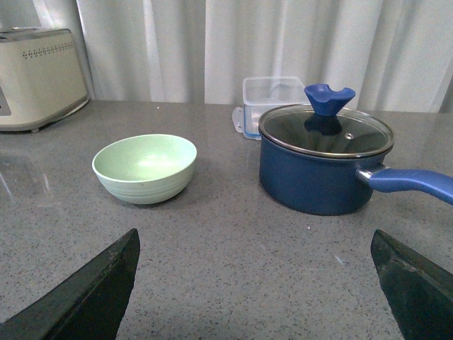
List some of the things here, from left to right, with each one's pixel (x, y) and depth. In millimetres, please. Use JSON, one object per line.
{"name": "beige toaster", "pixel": [42, 81], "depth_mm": 576}
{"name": "light green bowl", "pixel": [147, 168], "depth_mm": 426}
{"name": "clear plastic container", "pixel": [262, 94], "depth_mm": 731}
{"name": "blue pot with lid", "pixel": [323, 157], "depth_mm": 302}

